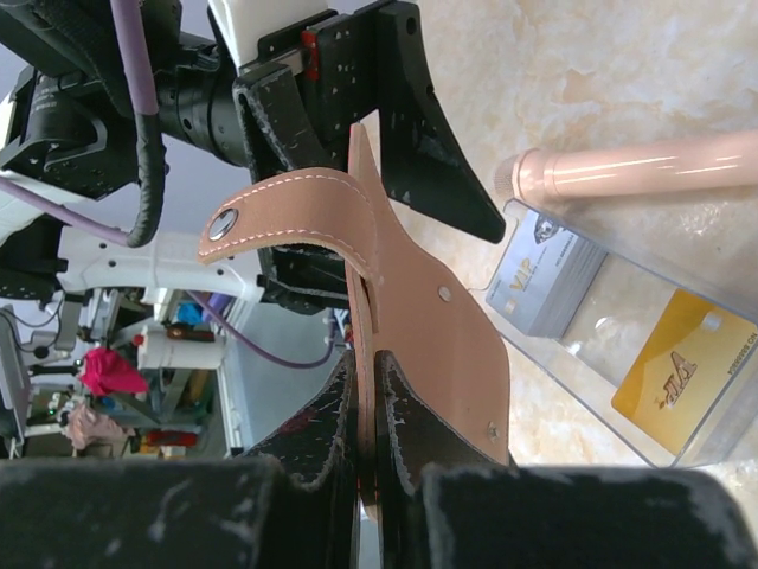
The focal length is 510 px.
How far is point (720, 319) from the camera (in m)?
0.275
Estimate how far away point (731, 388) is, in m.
0.266
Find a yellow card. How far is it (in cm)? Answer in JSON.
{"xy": [687, 368], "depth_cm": 28.6}
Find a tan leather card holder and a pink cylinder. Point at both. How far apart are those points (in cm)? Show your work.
Tan leather card holder: at (439, 321), depth ≈ 19.0 cm
Pink cylinder: at (687, 160), depth ≈ 31.3 cm
Gap in the image plane ≈ 19.0 cm
Depth gap = 31.3 - 19.0 = 12.3 cm
Straight-line distance = sqrt(gap in the image plane^2 + depth gap^2) = sqrt(19.0^2 + 12.3^2) = 22.6 cm
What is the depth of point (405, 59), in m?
0.238
